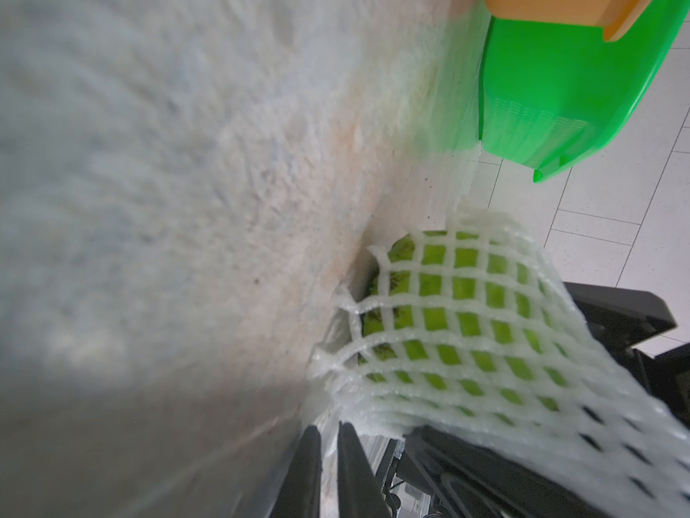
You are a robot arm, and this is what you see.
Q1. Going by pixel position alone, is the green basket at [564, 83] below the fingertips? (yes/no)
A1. no

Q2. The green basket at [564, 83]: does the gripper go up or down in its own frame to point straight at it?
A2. up

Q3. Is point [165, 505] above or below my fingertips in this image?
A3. below

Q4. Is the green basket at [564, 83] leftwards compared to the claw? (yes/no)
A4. no

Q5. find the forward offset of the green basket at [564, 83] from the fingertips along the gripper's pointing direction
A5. 17.0 centimeters

